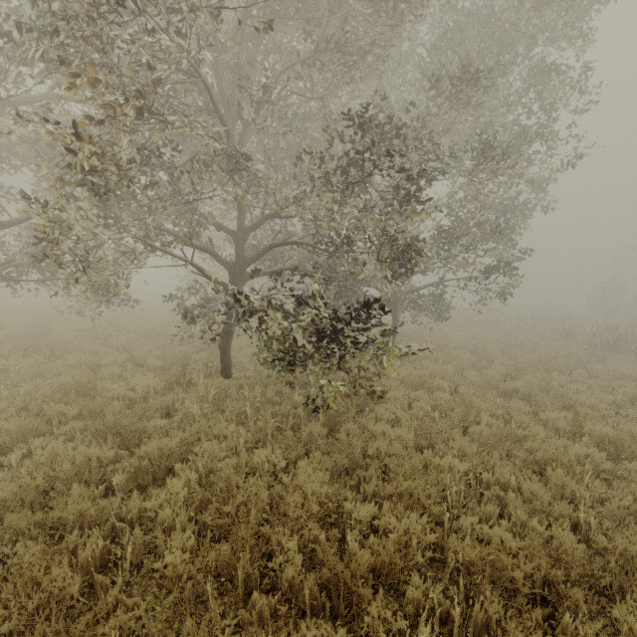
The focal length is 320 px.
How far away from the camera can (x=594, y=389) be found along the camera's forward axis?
1012 cm

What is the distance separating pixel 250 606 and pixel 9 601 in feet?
6.76

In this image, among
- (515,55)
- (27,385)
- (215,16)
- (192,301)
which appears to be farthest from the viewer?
(192,301)

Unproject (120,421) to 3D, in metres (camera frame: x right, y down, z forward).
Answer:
(-3.23, 1.69, 5.21)

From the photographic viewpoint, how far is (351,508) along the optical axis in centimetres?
430

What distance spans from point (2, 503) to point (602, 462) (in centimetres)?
912

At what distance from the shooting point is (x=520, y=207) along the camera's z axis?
39.4 feet

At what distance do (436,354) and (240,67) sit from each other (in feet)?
37.2

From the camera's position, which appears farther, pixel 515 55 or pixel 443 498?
pixel 515 55

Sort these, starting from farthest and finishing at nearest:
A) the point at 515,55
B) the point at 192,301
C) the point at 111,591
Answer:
1. the point at 192,301
2. the point at 515,55
3. the point at 111,591

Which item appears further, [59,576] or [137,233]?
[137,233]

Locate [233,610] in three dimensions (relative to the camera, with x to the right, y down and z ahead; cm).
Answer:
(-82, 281, 306)

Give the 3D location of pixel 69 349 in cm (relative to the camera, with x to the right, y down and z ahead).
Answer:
(-818, 103, 1045)

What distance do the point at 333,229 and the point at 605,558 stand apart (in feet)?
19.6

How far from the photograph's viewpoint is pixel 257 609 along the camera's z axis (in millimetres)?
2918

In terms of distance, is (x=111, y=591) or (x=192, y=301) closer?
(x=111, y=591)

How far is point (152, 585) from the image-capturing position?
318 cm

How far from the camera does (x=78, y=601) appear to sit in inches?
120

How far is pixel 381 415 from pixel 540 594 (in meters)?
3.81

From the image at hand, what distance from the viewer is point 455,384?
401 inches

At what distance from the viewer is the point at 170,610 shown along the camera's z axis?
2777 millimetres

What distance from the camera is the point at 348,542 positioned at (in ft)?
11.9
